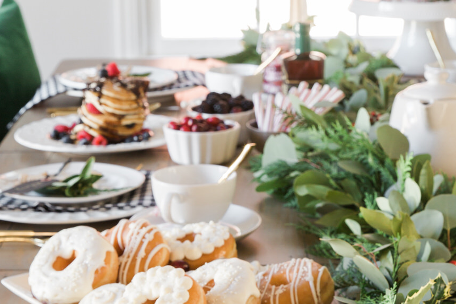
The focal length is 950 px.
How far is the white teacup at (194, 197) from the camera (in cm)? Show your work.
Endpoints: (152, 189), (235, 189)
Actual size ~ 10.5 cm
Size in pixels = 235 - 152 = 83 px
Distance from the camera = focal length * actual size / size in pixels = 950 * 10.5 / 83 = 120.2 cm
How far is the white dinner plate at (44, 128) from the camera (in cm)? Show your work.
Endpoints: (17, 128), (165, 144)
Actual size ~ 26.9 cm
Size in pixels = sqrt((165 - 17)**2 + (144 - 128)**2) = 149 px
Distance from the camera = focal length * actual size / size in pixels = 950 * 26.9 / 149 = 171.5 cm
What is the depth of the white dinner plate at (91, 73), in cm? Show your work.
Endpoints: (57, 78), (176, 77)
Actual size ~ 28.2 cm
Size in pixels = sqrt((176 - 57)**2 + (78 - 77)**2) = 119 px
Distance from the camera = focal length * actual size / size in pixels = 950 * 28.2 / 119 = 225.1 cm
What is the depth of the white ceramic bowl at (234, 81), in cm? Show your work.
Endpoints: (205, 74), (262, 83)
Actual size ~ 12.2 cm
Size in pixels = sqrt((262 - 205)**2 + (83 - 74)**2) = 58 px
Distance from the camera = focal length * actual size / size in pixels = 950 * 12.2 / 58 = 199.8 cm
